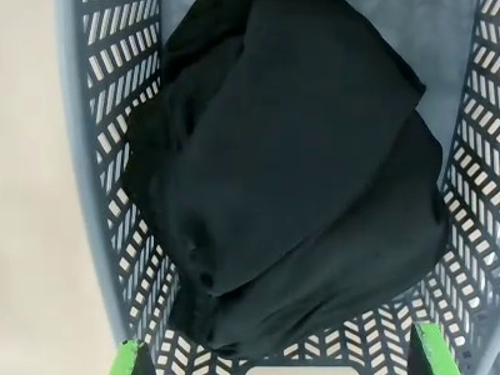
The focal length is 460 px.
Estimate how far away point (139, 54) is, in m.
0.22
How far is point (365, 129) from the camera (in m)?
0.18
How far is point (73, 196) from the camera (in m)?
0.33
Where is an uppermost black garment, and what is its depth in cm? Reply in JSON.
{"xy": [264, 141], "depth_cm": 17.7}
